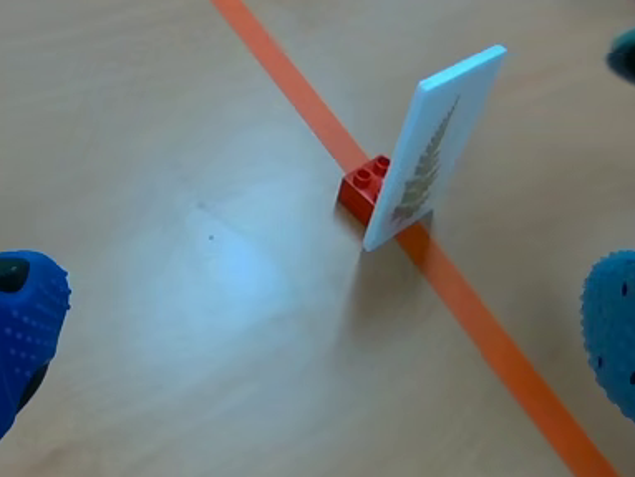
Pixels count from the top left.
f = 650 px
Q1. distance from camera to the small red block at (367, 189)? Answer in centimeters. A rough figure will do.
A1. 35

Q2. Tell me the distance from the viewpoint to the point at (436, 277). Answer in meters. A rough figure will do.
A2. 0.35

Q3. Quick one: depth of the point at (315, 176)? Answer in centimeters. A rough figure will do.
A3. 37

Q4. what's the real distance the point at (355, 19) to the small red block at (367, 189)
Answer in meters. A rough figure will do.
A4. 0.16

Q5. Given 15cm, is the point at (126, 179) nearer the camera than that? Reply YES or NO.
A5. NO

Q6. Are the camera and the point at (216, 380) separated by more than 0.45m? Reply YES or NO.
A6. NO

